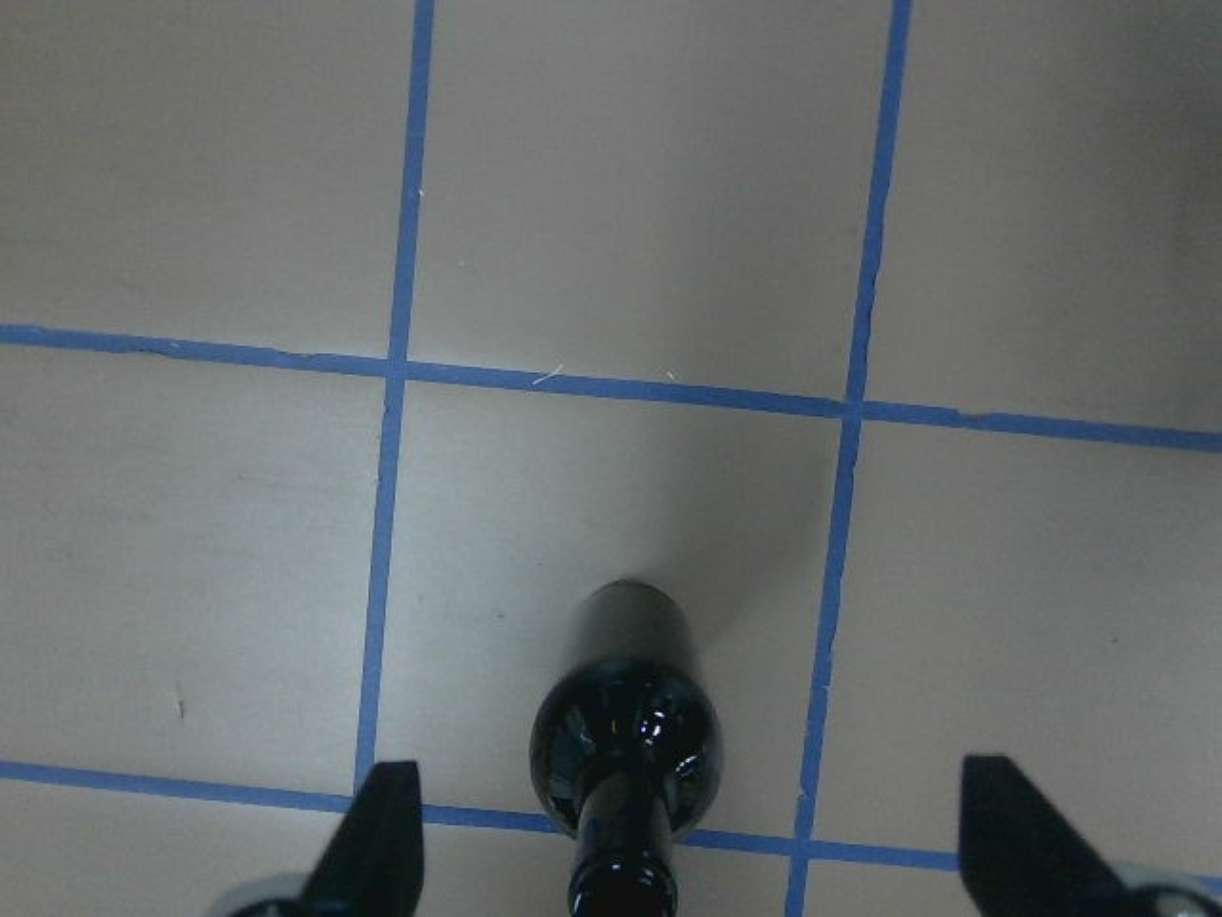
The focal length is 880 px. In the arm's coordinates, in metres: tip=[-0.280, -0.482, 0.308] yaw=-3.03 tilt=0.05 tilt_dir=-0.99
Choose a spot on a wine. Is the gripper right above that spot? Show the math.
Wine: pixel (625, 740)
Where the gripper would land: (654, 535)
Gap right in the image ≈ -0.013 m
Gap up in the image ≈ -0.046 m
Image right, in the arm's axes = (cos(yaw), sin(yaw)) = (cos(-3.03), sin(-3.03)) = (-0.994, -0.111)
Image up, in the arm's axes = (-sin(yaw), cos(yaw)) = (0.111, -0.994)
Move = gap right × image right + gap up × image up = -0.013 × (-0.994, -0.111) + (-0.046) × (0.111, -0.994) = (0.008, 0.047) m
Target = tip + move = (-0.280, -0.482) + (0.008, 0.047) = (-0.272, -0.435) m
Distance to move = √(0.008² + 0.047²) = 0.048 m
Lined up (within 0.02 m)? 0.048 ≥ 0.02, so no
